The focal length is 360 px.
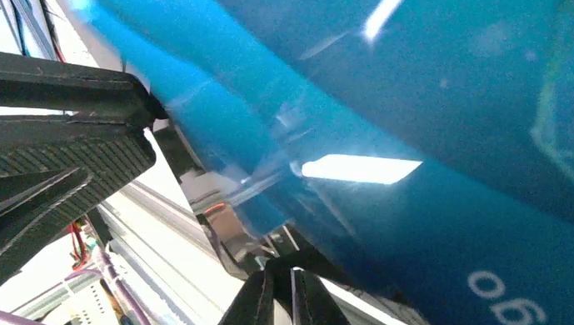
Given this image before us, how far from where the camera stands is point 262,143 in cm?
6.5

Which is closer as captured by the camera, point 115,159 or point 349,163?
point 349,163

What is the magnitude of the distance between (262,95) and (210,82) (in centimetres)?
1.1

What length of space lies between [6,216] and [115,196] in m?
0.15

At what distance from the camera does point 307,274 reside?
0.09m

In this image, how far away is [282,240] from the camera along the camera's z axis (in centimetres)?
8.5

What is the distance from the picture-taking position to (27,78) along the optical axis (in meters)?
0.09

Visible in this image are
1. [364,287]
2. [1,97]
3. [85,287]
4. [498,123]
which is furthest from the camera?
[85,287]

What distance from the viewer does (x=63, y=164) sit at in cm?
8.1

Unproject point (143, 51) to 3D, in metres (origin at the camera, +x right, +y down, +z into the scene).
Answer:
(-0.027, -0.021, 0.067)

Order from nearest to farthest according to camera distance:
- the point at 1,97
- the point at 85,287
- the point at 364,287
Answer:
the point at 364,287 < the point at 1,97 < the point at 85,287

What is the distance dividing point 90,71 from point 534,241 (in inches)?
3.91

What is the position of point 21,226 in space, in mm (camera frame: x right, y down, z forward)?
(-72, 17, 95)

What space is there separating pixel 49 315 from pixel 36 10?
788 millimetres

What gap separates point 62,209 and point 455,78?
97mm

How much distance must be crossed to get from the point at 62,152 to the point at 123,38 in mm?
31

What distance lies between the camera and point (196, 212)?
0.361 ft

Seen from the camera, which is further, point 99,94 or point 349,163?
point 99,94

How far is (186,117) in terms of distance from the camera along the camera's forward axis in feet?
0.25

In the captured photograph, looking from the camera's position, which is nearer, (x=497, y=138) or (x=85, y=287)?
(x=497, y=138)

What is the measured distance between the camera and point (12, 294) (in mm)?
625

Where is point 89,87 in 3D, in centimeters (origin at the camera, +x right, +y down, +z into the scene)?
(-5.1, -1.9, 9.0)

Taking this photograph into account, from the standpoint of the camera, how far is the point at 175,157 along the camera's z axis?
0.11 meters
